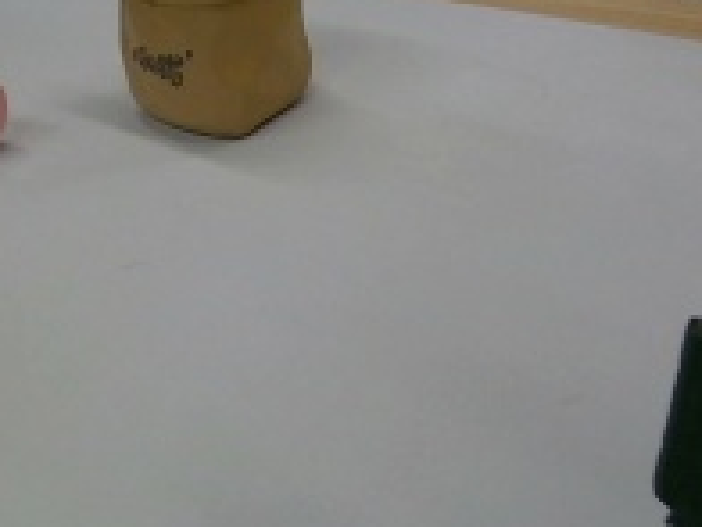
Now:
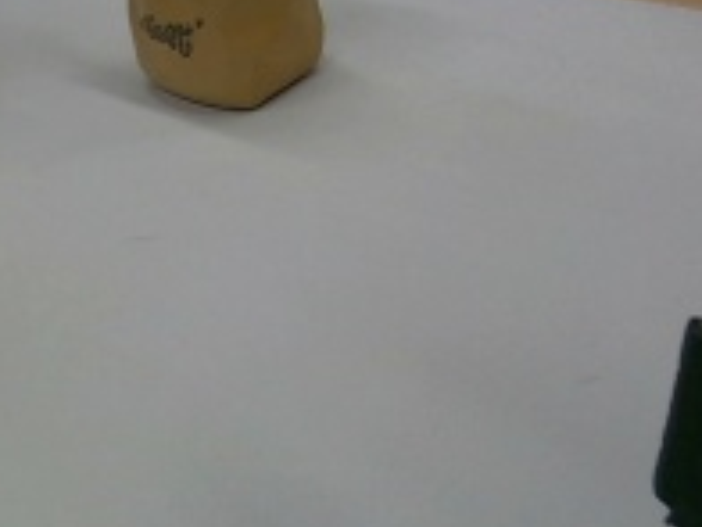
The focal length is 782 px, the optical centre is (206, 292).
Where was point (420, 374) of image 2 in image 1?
[409, 397]
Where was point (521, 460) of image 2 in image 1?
[508, 481]
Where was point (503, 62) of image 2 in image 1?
[487, 89]
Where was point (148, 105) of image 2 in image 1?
[140, 134]
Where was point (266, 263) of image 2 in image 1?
[257, 289]
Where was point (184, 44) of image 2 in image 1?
[175, 75]
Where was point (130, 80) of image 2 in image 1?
[122, 109]
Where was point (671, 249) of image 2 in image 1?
[652, 271]
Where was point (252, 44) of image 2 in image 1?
[241, 74]
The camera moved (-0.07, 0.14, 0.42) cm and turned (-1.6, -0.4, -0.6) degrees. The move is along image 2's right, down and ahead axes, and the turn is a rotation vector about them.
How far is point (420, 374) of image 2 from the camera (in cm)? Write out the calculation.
In image 1: (409, 397)
Lens distortion: small
Corrected for the turn = (409, 397) rotated by (1.6, 0.4, 0.6) degrees = (413, 377)
Parallax in x = 413 - 420 = -7 px, too small to triangulate
Depth by eye ≈ 20.4 cm
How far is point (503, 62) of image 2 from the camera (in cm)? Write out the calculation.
In image 1: (487, 89)
Lens distortion: small
Corrected for the turn = (487, 89) rotated by (1.6, 0.4, 0.6) degrees = (498, 68)
Parallax in y = 68 - 62 = 6 px, too small to triangulate
Depth by eye ≈ 32.4 cm
